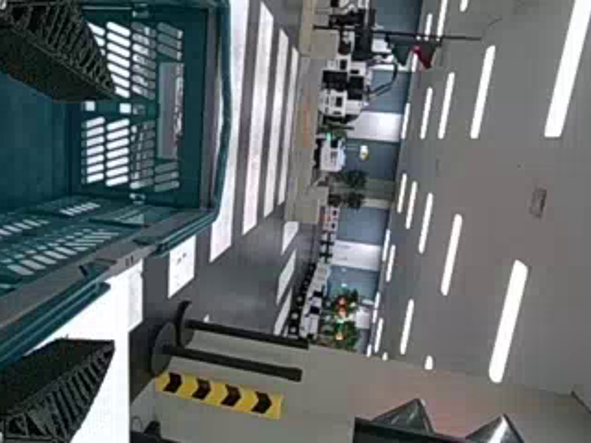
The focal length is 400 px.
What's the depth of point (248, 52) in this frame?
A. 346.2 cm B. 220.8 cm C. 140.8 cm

A. 346.2 cm

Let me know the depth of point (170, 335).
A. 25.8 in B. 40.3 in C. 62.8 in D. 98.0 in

D. 98.0 in

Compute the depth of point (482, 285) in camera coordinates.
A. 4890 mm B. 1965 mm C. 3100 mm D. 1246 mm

A. 4890 mm

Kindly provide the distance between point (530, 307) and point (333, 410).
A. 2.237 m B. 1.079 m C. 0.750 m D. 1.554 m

A. 2.237 m

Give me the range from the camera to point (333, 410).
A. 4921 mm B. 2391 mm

B. 2391 mm

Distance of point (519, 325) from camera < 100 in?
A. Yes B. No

B. No

